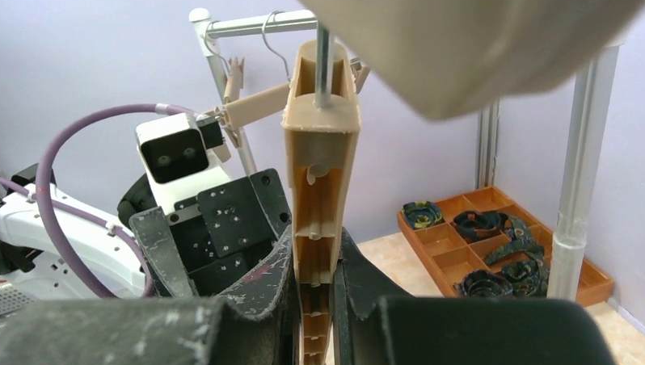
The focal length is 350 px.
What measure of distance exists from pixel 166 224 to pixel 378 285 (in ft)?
0.627

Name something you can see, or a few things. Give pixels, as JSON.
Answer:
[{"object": "hanger bar", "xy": [318, 222]}]

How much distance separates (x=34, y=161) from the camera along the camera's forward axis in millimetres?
667

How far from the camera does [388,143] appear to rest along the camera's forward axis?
796 millimetres

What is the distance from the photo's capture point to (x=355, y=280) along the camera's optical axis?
3.42 inches

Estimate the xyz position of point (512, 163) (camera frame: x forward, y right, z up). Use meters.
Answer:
(0.787, 0.436, 0.043)

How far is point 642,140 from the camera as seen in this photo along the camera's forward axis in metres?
0.485

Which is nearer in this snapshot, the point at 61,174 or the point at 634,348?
the point at 634,348

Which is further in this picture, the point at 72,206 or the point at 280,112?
the point at 280,112

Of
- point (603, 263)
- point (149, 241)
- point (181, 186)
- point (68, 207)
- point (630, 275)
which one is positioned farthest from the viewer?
point (603, 263)

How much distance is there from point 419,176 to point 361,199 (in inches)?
6.06

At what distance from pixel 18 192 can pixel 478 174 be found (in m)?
0.878

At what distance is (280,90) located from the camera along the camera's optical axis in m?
0.421

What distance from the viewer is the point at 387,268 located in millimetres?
767

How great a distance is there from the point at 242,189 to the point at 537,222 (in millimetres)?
711

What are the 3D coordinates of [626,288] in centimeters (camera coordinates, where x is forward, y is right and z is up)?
(56.6, 51.1, -17.8)

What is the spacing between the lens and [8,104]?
61.9cm

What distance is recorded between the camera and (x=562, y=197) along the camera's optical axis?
26.4cm
